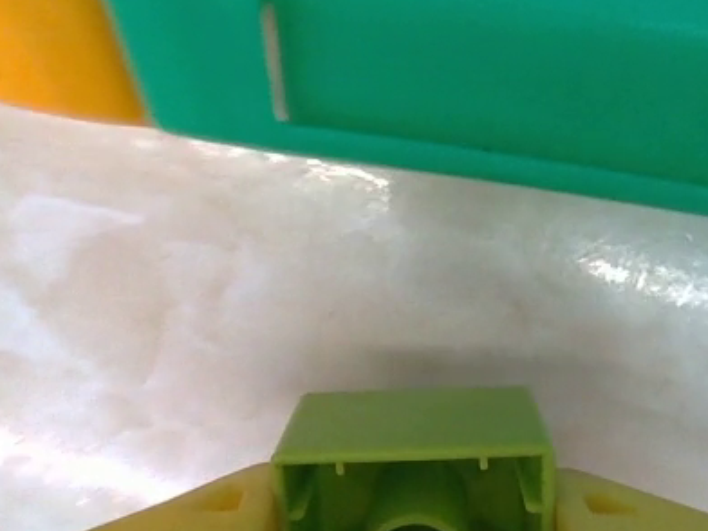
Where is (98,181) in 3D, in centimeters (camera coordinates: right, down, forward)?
(-4.2, -1.4, 11.9)

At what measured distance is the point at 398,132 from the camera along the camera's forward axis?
0.246 feet

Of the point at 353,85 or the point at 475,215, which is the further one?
the point at 475,215

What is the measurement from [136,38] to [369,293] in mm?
58

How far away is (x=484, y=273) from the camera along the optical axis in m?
0.112

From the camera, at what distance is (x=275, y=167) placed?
11.4cm

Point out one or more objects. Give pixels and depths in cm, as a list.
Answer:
- lime brick (412, 472): 8.9 cm
- green bin (607, 31): 6.1 cm

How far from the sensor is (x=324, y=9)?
6.4cm

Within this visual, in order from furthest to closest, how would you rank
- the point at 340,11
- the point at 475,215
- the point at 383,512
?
1. the point at 475,215
2. the point at 383,512
3. the point at 340,11

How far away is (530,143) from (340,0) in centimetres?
2.5

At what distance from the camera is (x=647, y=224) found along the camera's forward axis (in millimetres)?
107

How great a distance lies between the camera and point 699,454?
11.1 centimetres

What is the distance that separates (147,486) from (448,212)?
0.232ft

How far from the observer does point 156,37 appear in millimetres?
68

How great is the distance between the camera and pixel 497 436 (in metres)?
0.082

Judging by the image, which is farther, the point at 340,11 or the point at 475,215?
the point at 475,215

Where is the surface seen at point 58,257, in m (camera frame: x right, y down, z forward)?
(-0.049, -0.002, 0.122)

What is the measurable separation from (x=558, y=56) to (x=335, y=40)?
0.021m
